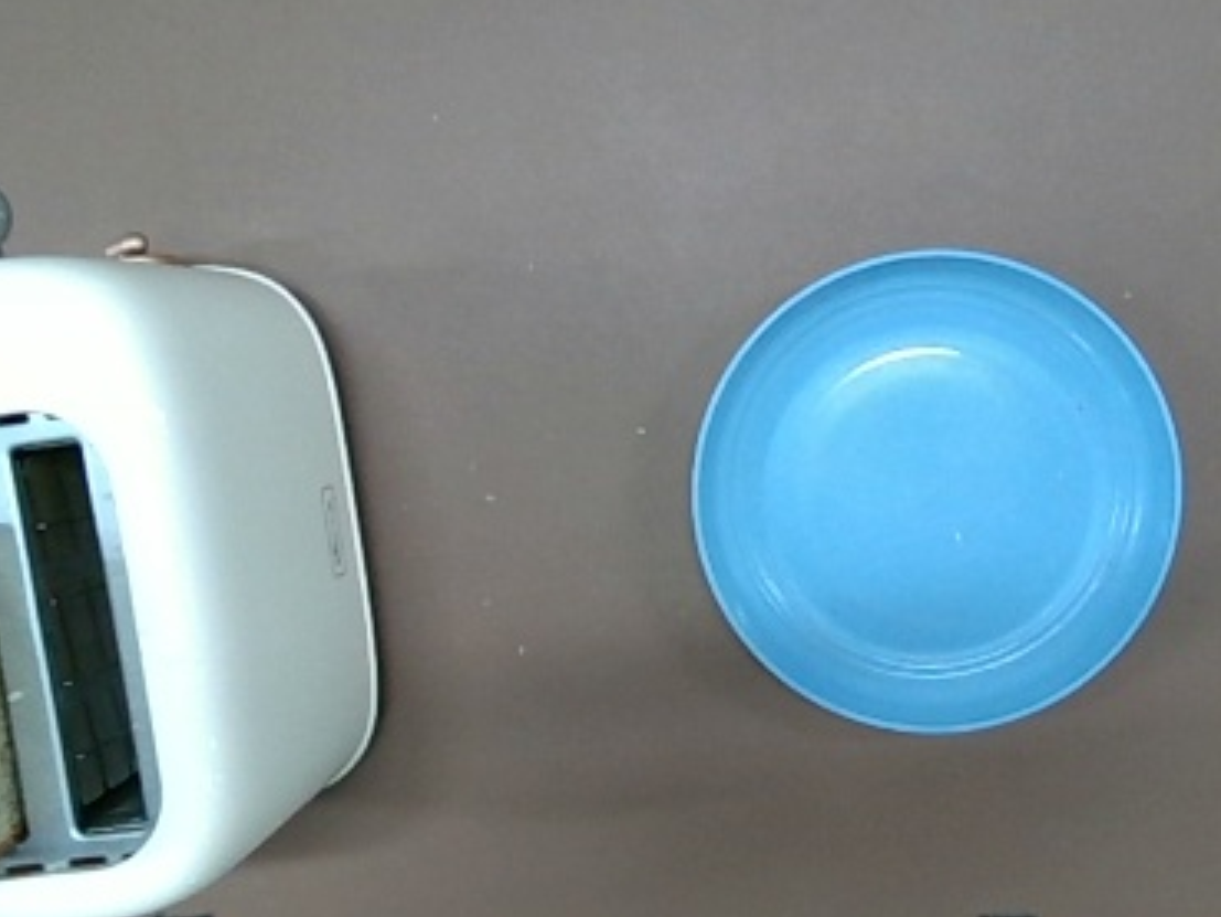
### Suppose the planner flips the frame vertically. Which side, right or left, holds the toaster?
left

### Turned upside down by a half turn, would the image show the toaster in its left half?
no

